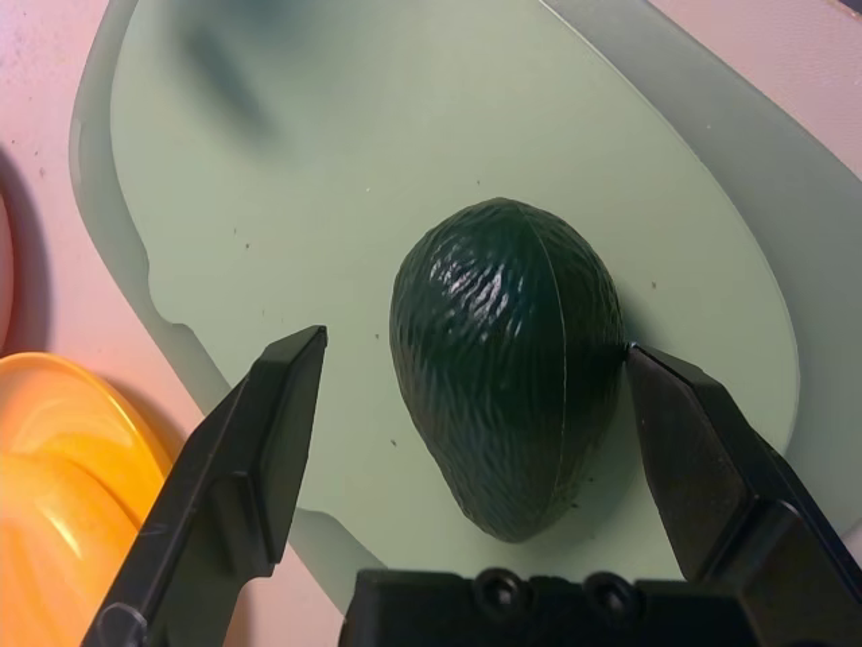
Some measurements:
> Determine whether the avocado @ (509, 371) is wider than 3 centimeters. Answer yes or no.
Yes
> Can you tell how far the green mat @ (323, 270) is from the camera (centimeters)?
22
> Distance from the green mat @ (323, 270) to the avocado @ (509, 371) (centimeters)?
12
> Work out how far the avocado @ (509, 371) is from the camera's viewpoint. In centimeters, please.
12
